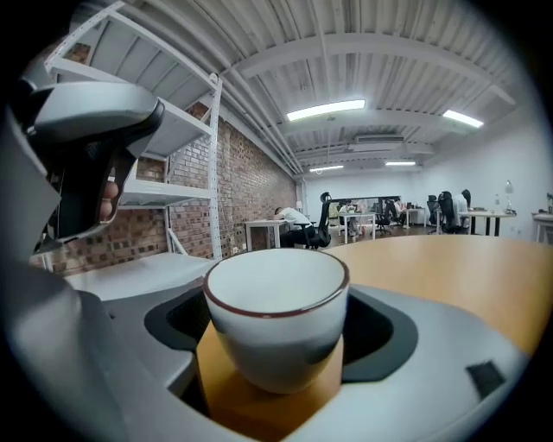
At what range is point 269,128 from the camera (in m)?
2.49

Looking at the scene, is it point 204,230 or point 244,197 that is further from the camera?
point 244,197

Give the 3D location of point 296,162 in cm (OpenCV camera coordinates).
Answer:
(65.1, -185.2, 390.8)

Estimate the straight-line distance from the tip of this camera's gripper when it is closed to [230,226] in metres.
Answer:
1.77

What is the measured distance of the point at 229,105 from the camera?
5.198ft

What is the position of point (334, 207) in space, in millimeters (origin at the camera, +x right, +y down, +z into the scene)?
(2299, -521, 4848)

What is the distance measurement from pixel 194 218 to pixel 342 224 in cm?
449.4

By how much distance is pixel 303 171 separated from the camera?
471.4cm

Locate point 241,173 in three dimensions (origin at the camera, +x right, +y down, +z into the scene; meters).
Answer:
(-0.570, -0.783, 2.020)

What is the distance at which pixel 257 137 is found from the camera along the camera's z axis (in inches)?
98.55

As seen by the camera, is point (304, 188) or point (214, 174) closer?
point (214, 174)

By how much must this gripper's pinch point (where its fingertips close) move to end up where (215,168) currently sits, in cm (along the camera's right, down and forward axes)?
(-37.6, -38.2, 63.9)

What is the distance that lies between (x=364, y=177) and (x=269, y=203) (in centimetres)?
383.8

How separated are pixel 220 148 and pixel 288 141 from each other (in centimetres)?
239.2

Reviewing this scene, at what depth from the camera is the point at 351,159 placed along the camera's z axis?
4100 millimetres

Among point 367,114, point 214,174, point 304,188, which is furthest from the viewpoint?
point 304,188

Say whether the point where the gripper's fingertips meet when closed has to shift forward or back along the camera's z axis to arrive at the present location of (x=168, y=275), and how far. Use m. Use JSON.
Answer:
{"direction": "forward", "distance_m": 0.376}

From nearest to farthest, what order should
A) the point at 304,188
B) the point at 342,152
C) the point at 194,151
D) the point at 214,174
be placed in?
1. the point at 214,174
2. the point at 194,151
3. the point at 342,152
4. the point at 304,188

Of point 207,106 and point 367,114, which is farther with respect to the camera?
point 367,114

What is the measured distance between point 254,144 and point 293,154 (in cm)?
134.0

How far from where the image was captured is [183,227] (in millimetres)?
1097

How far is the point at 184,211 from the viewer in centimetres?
111.1

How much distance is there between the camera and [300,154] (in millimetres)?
3966

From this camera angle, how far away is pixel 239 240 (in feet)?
6.37

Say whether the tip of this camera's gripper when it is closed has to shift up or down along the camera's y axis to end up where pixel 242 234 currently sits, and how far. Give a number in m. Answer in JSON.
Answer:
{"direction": "down", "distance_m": 0.161}

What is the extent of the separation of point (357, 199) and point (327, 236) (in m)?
3.63

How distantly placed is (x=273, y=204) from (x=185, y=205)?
2.26 meters
